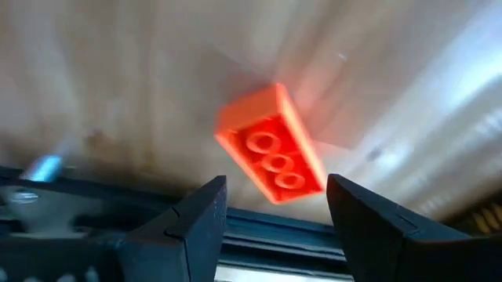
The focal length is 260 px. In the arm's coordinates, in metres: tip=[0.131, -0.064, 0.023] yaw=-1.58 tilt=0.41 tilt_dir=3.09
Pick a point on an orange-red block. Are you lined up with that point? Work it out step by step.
Orange-red block: at (260, 133)
Going straight down, the gripper lands at: (278, 156)
Error right in the picture ≈ -0.008 m
Error up in the picture ≈ 0.015 m
Picture right, in the arm's axes = (cos(yaw), sin(yaw)) = (cos(-1.58), sin(-1.58)) = (-0.009, -1.000)
Picture up, in the arm's axes = (-sin(yaw), cos(yaw)) = (1.000, -0.009)
Move = error right × picture right + error up × picture up = -0.008 × (-0.009, -1.000) + 0.015 × (1.000, -0.009) = (0.015, 0.008) m
New position = tip + move = (0.131, -0.064) + (0.015, 0.008) = (0.146, -0.056) m
Distance to move = √(0.015² + 0.008²) = 0.017 m
Lined up (within 0.02 m)? 0.017 < 0.02, so yes
